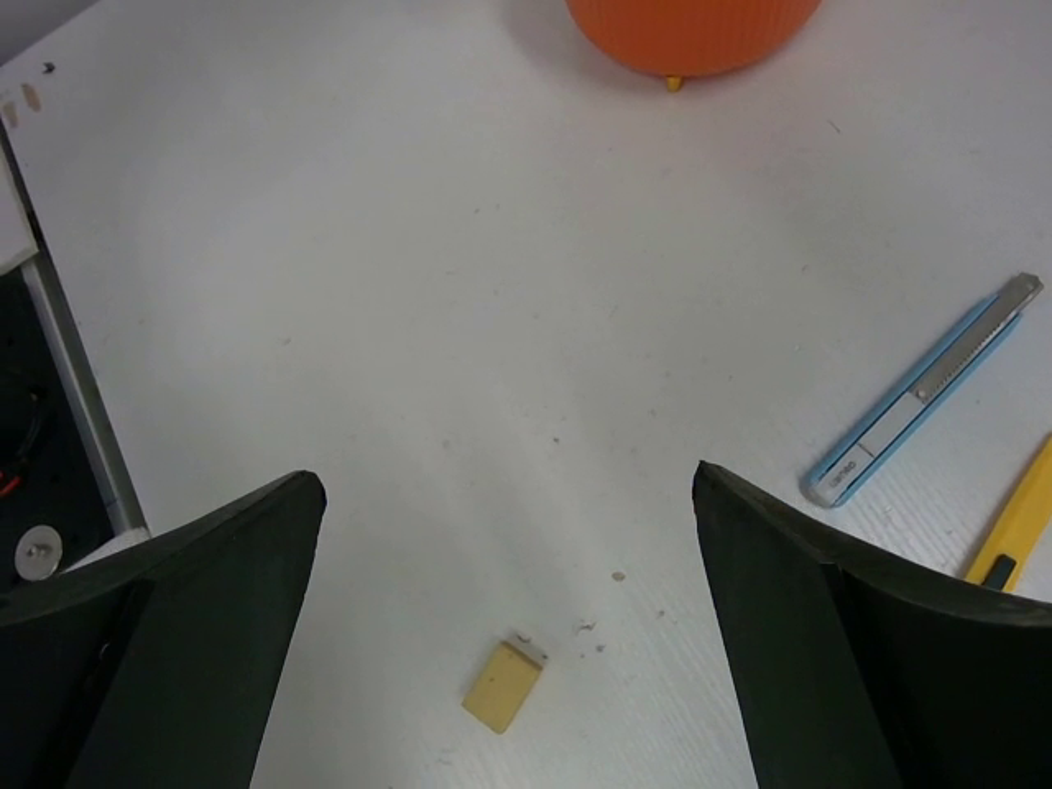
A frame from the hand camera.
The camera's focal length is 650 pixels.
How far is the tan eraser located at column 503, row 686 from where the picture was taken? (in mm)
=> 284 millimeters
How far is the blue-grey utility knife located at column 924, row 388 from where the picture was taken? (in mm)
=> 283 millimeters
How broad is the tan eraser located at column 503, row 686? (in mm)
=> 22 millimeters
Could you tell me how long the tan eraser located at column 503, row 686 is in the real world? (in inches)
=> 1.3 inches
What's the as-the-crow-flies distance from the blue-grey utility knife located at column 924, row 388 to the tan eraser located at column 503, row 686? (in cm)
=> 22.7 centimeters
